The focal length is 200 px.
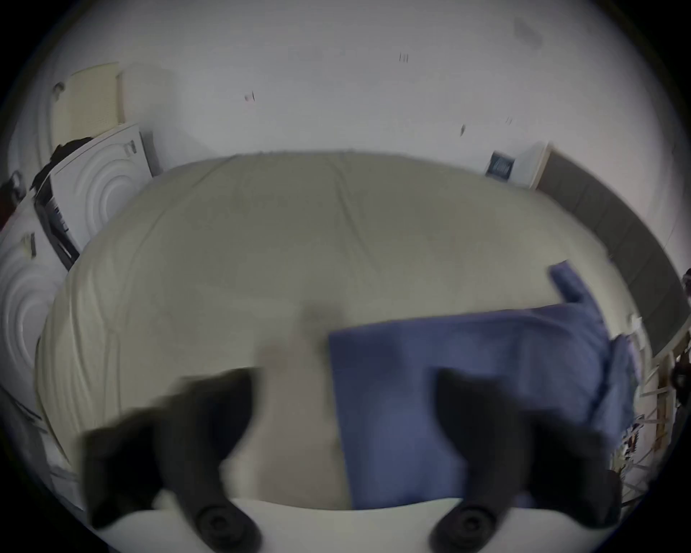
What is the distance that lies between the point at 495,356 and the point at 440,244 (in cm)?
20.4

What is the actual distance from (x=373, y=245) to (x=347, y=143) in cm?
71.4

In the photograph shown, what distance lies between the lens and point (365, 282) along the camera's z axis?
247mm

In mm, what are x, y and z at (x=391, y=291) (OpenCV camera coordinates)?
(54, 16, 239)

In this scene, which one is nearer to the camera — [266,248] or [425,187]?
[266,248]

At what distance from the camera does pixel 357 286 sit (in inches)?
9.52

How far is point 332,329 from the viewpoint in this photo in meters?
0.202

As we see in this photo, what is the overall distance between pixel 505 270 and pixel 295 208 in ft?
1.291

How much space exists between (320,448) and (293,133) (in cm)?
98.7

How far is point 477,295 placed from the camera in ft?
0.792

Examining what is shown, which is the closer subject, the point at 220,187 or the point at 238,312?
the point at 238,312

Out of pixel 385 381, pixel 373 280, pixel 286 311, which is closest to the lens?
pixel 385 381

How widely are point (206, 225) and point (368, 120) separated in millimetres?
771

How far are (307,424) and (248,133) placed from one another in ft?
3.373

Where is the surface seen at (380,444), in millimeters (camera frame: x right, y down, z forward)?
(27, 127, 120)

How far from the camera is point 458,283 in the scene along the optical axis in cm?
25.5

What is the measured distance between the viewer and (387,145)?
77.7 centimetres

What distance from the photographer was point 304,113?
2.191 ft

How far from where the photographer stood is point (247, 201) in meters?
0.379

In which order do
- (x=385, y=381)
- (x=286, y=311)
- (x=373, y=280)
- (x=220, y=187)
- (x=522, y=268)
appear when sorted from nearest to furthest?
(x=385, y=381)
(x=286, y=311)
(x=373, y=280)
(x=522, y=268)
(x=220, y=187)

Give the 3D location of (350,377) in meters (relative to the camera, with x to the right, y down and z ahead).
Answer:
(0.004, 0.087, 0.165)

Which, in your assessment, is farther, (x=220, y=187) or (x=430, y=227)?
(x=220, y=187)

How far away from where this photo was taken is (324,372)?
0.563 ft
